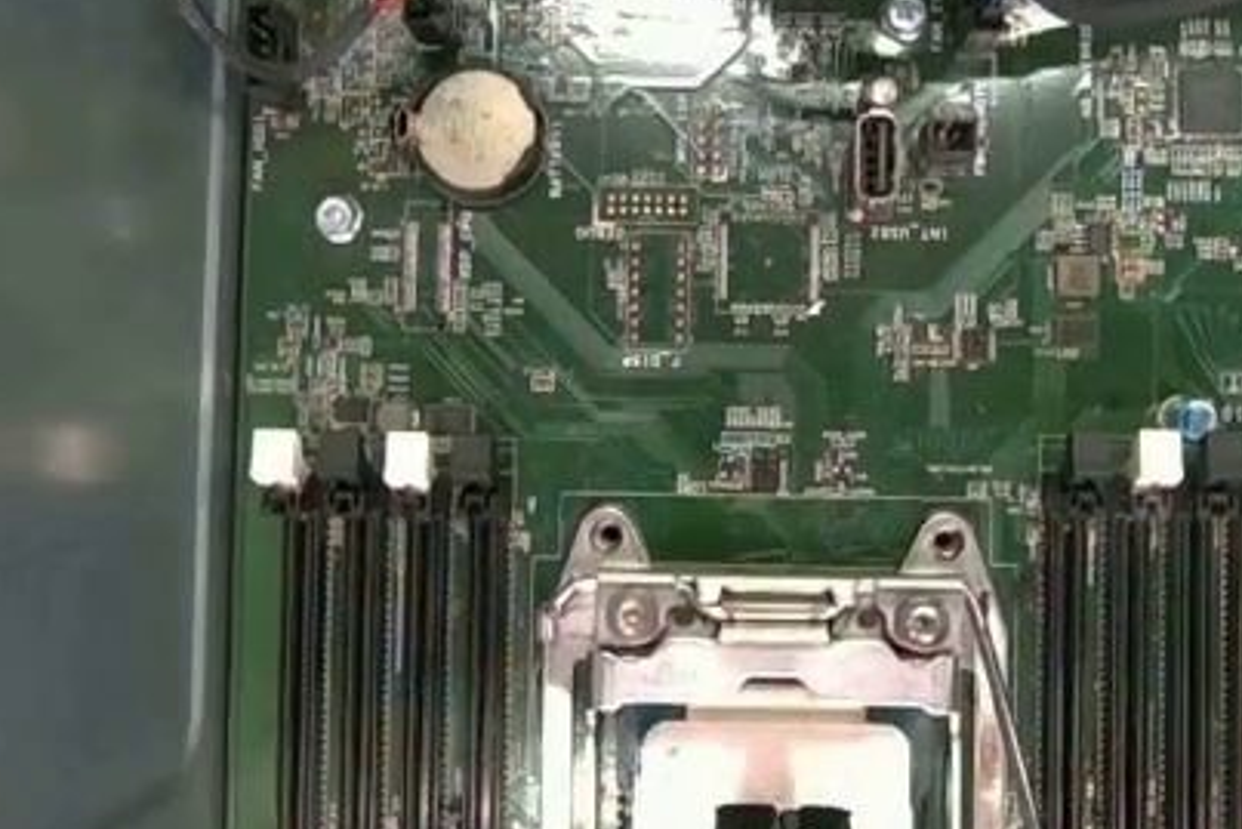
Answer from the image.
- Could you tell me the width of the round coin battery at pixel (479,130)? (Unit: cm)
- 2.2 cm.
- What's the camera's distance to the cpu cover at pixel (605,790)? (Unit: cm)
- 19.7 cm.
